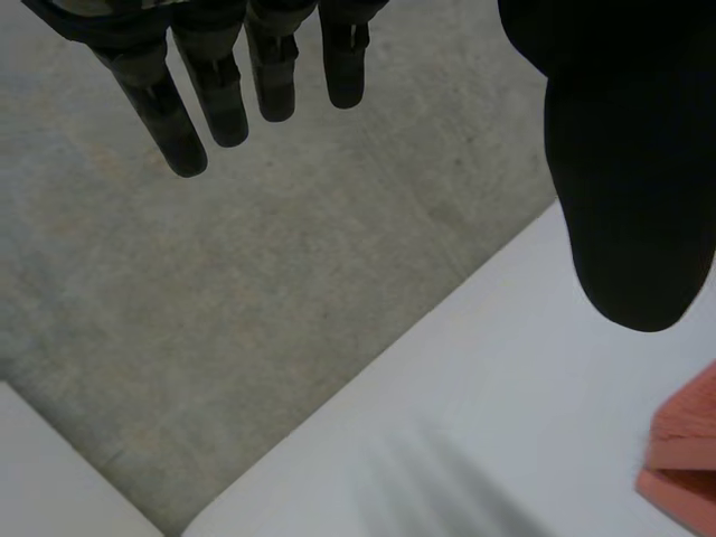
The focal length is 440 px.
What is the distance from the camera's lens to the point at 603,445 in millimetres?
279

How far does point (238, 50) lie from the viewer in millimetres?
595

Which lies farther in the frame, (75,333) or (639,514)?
(75,333)

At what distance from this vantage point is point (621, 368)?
0.322m

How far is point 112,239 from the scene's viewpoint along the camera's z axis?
0.569m

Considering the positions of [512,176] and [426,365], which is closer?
[426,365]

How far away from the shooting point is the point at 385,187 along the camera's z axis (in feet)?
2.147

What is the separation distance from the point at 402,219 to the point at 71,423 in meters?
0.529

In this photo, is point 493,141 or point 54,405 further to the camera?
point 493,141

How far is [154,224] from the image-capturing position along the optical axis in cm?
58.0

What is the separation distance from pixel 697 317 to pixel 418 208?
0.408 meters

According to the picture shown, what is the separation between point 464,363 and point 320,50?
0.483m

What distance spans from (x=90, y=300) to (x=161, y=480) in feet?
0.864

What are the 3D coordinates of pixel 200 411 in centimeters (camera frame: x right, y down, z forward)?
(-21.9, 19.3, 60.6)

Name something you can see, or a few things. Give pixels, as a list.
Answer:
- towel (685, 449)

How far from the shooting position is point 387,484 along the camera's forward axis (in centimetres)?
38.9

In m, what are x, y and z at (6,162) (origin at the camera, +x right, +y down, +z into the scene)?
(-0.434, -0.135, 0.536)

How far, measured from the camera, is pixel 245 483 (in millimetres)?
594
